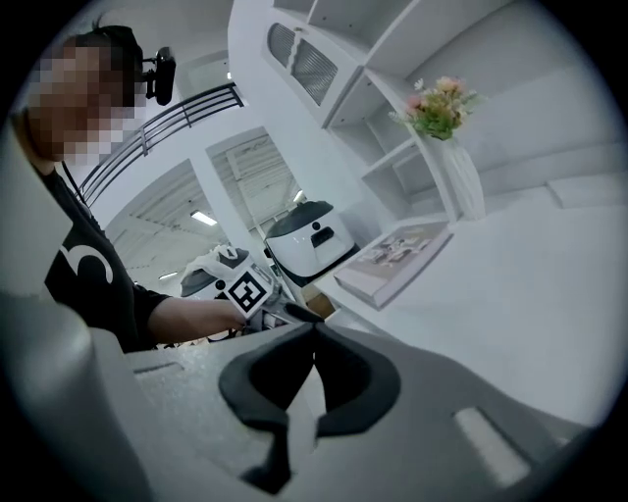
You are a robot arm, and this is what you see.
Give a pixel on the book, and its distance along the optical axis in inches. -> x=403, y=252, 11 in
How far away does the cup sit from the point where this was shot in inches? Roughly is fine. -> The camera can't see the cup from here.
